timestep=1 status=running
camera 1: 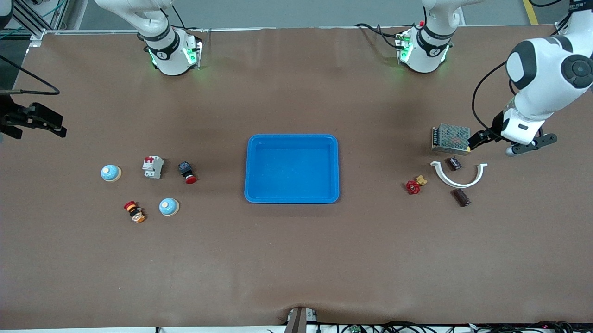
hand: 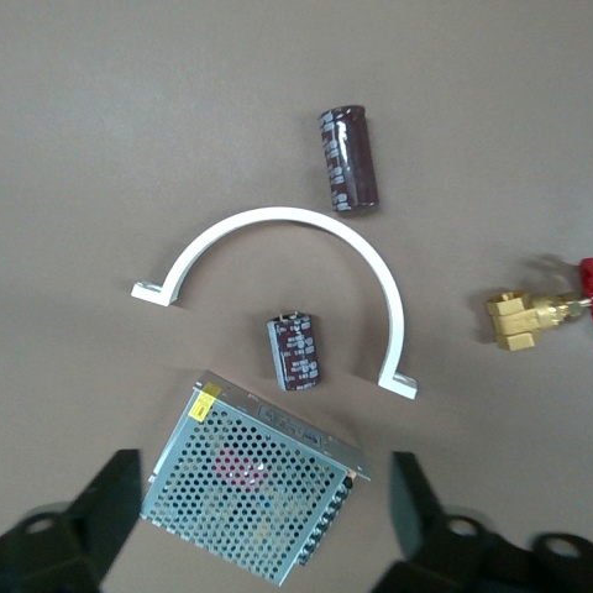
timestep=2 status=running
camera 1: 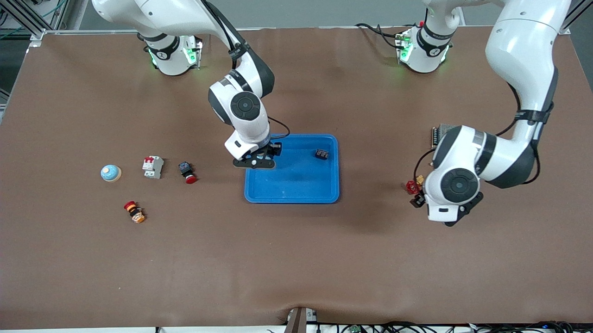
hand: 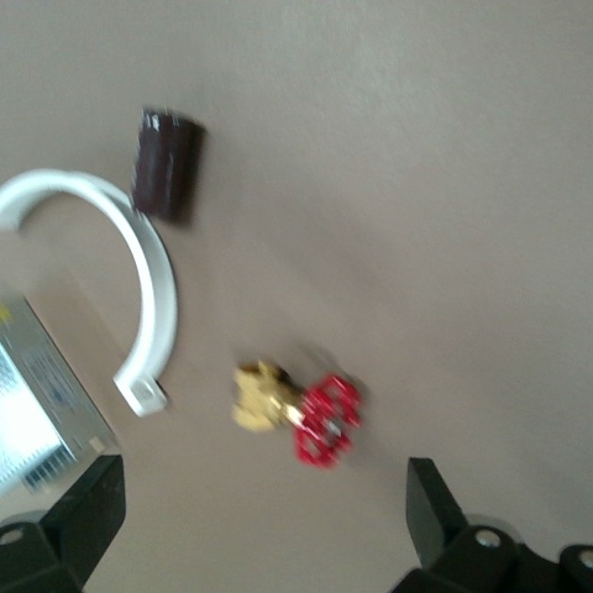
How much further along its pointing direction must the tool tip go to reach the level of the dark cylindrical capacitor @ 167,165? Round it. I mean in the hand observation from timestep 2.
12 cm
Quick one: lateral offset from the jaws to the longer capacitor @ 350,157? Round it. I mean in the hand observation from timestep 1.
Right by 4 cm
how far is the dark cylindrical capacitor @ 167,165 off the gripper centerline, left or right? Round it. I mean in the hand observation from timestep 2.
Left by 6 cm
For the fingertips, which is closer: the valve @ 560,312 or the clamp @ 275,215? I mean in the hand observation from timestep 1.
The clamp
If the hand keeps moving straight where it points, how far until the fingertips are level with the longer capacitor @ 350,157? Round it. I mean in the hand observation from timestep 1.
14 cm
